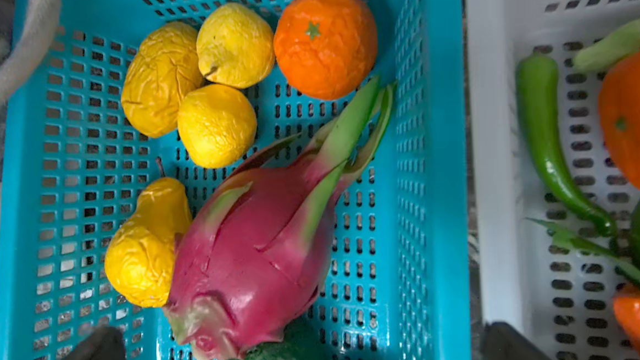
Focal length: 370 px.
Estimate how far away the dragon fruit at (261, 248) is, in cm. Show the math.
True size ≈ 17.8 cm
Endpoints: (193, 351), (377, 78)
Apparent size = √((377 - 193)² + (351 - 78)²) = 329 px
Distance = focal length × true size / apparent size = 370 × 17.8 / 329 = 20.0 cm
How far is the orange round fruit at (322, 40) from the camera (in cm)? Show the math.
True size ≈ 6.4 cm
Endpoints: (282, 14), (369, 70)
Apparent size = √((369 - 282)² + (70 - 14)²) = 103 px
Distance = focal length × true size / apparent size = 370 × 6.4 / 103 = 23.0 cm
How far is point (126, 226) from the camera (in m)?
0.252
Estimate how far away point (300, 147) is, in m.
0.279
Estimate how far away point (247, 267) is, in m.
0.191
